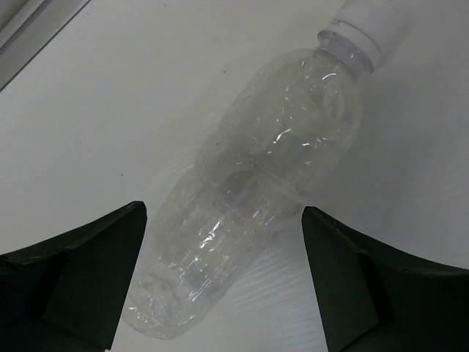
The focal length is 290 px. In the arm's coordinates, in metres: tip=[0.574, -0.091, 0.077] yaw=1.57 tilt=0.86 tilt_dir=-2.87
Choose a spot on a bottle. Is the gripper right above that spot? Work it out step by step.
Bottle: pixel (286, 131)
Spot straight below the gripper: (246, 199)
Gap right in the picture ≈ 0.026 m
Gap up in the picture ≈ 0.044 m
Picture right, in the arm's axes = (cos(yaw), sin(yaw)) = (cos(1.57), sin(1.57)) = (0.001, 1.000)
Picture up, in the arm's axes = (-sin(yaw), cos(yaw)) = (-1.000, 0.001)
Move = gap right × picture right + gap up × picture up = 0.026 × (0.001, 1.000) + 0.044 × (-1.000, 0.001) = (-0.044, 0.026) m
Goal = tip + move = (0.574, -0.091) + (-0.044, 0.026) = (0.530, -0.065) m
Length of the move = √((-0.044)² + 0.026²) = 0.051 m
Lined up (within 0.02 m)? 0.051 ≥ 0.02, so no
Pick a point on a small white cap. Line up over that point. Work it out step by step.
Small white cap: pixel (377, 26)
Spot straight below the gripper: (246, 199)
Gap right in the picture ≈ 0.076 m
Gap up in the picture ≈ 0.105 m
Picture right, in the arm's axes = (cos(yaw), sin(yaw)) = (cos(1.57), sin(1.57)) = (0.001, 1.000)
Picture up, in the arm's axes = (-sin(yaw), cos(yaw)) = (-1.000, 0.001)
Move = gap right × picture right + gap up × picture up = 0.076 × (0.001, 1.000) + 0.105 × (-1.000, 0.001) = (-0.105, 0.076) m
Goal = tip + move = (0.574, -0.091) + (-0.105, 0.076) = (0.469, -0.015) m
Length of the move = √((-0.105)² + 0.076²) = 0.130 m
Lined up before moving (within 0.02 m)? 0.130 ≥ 0.02, so no
